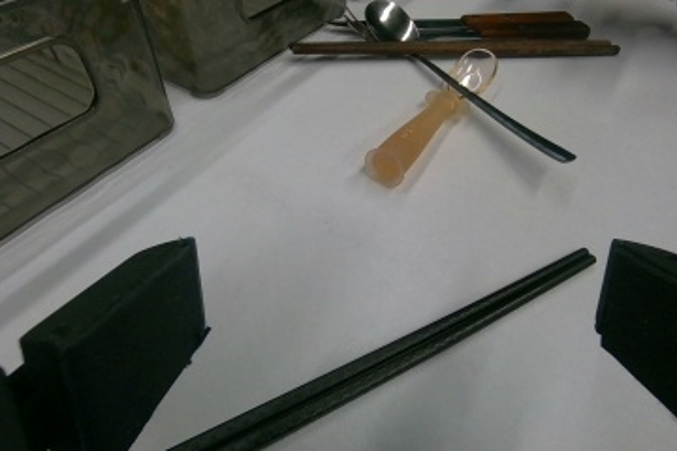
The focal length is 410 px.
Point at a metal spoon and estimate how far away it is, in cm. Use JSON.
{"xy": [392, 27], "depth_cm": 27.6}
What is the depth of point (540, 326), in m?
0.160
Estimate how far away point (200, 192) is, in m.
0.184
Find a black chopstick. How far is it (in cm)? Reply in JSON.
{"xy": [281, 416], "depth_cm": 12.8}
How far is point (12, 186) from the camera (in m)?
0.151
